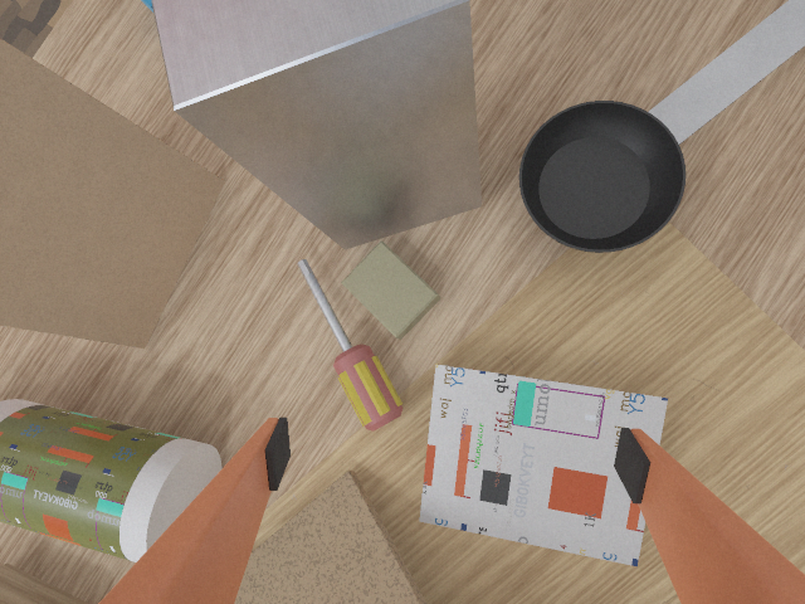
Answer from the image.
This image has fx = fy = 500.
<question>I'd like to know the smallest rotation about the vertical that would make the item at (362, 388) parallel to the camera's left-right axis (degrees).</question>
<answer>about 61 degrees</answer>
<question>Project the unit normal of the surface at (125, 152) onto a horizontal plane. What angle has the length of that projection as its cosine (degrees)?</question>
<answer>about 13 degrees</answer>
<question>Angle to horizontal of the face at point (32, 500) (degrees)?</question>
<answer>about 10 degrees</answer>
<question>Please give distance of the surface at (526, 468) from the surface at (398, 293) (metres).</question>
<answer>about 0.115 metres</answer>
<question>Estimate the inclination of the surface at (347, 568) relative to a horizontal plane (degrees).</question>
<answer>about 24 degrees</answer>
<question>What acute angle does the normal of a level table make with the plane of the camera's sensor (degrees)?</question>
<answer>about 77 degrees</answer>
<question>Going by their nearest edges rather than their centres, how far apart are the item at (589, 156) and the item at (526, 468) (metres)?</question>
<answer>about 0.068 metres</answer>
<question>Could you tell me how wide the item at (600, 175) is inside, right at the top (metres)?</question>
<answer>about 0.080 metres</answer>
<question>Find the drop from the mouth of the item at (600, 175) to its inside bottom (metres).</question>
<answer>about 0.018 metres</answer>
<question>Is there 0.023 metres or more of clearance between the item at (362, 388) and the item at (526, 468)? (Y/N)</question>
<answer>N</answer>
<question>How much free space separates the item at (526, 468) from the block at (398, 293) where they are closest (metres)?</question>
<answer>about 0.026 metres</answer>
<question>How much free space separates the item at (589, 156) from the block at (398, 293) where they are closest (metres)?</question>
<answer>about 0.064 metres</answer>
